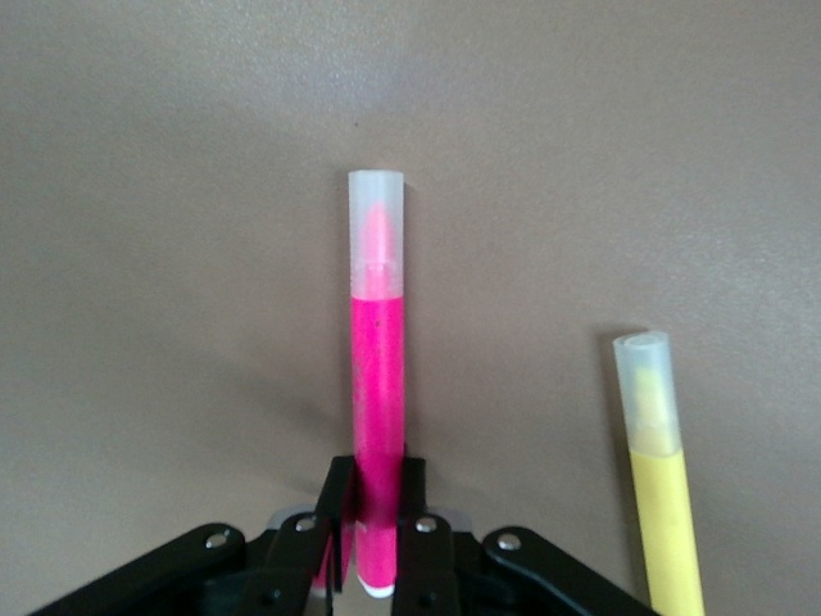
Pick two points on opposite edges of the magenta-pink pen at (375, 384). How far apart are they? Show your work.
Physical size ≈ 1.6 cm
Opposite edges: (352, 384), (404, 384)
Size in pixels = 404 − 352 = 52 px
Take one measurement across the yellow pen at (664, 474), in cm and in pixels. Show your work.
Physical size ≈ 1.6 cm
Opposite edges: (632, 479), (686, 472)
Size in pixels = √((686 − 632)² + (479 − 472)²) = 54 px
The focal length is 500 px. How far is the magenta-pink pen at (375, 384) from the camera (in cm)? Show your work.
Distance = focal length × physical size / size in pixels = 500 × 1.6 / 52 = 15.4 cm
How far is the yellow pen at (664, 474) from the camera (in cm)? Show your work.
Distance = focal length × physical size / size in pixels = 500 × 1.6 / 54 = 14.8 cm
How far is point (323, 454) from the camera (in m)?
0.163
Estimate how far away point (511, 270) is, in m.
0.150
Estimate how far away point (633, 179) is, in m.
0.144
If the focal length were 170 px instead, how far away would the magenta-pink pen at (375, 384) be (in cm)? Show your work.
Distance = focal length × physical size / size in pixels = 170 × 1.6 / 52 = 5.2 cm
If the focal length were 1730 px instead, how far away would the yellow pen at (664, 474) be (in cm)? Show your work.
Distance = focal length × physical size / size in pixels = 1730 × 1.6 / 54 = 51.3 cm
